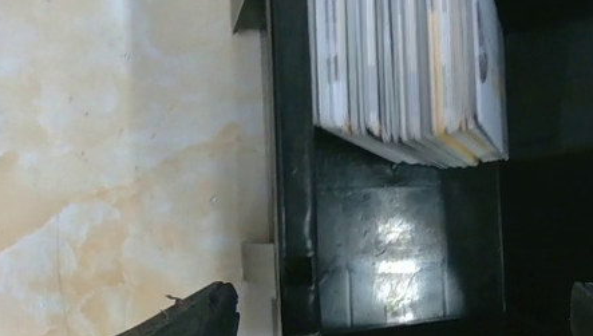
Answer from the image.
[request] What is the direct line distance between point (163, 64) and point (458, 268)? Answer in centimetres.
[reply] 13.7
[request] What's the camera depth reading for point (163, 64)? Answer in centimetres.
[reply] 21.9
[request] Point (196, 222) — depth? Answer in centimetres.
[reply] 21.5
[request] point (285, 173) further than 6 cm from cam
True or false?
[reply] true
